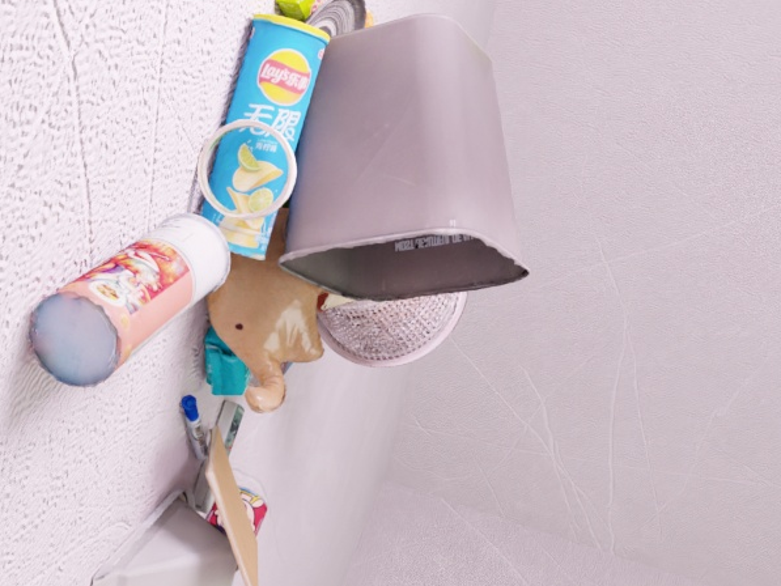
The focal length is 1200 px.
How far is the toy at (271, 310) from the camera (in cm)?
119.4
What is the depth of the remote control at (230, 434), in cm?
142.4
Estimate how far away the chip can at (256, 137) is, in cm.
108.4
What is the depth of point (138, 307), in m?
0.85
